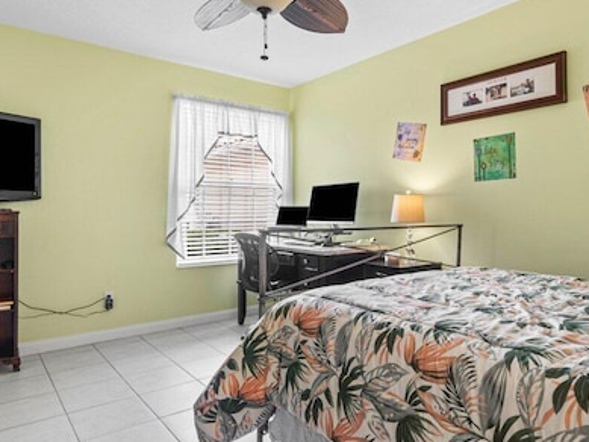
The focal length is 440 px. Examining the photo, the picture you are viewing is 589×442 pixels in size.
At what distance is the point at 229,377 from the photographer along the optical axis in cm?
166

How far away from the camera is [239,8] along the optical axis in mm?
2091

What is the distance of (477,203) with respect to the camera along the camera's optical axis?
2860 millimetres

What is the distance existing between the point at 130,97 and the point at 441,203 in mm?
2649

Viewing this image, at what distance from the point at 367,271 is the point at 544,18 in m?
1.95

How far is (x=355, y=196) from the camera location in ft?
11.4

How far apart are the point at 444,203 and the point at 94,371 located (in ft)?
8.54

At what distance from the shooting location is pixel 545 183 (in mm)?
2480

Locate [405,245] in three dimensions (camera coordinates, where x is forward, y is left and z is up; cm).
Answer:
(322, -83, -18)

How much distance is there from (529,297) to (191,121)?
10.4 feet

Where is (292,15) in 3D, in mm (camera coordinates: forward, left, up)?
(2183, 5, 1064)

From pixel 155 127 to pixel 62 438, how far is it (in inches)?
95.0

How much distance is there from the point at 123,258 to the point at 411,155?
8.09 feet

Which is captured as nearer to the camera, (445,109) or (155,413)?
(155,413)

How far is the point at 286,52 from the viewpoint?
11.7 feet

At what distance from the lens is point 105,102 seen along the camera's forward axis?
358 cm

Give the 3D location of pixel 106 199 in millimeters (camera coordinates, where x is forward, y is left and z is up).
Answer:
(3629, 1480, 192)

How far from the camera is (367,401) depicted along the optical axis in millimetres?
1275

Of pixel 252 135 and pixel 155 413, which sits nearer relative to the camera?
pixel 155 413

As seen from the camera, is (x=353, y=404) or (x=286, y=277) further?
(x=286, y=277)

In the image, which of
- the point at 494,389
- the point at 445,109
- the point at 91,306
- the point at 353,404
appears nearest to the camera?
the point at 494,389

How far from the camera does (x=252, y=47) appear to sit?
349cm

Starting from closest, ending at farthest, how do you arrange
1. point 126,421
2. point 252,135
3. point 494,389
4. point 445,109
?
point 494,389, point 126,421, point 445,109, point 252,135
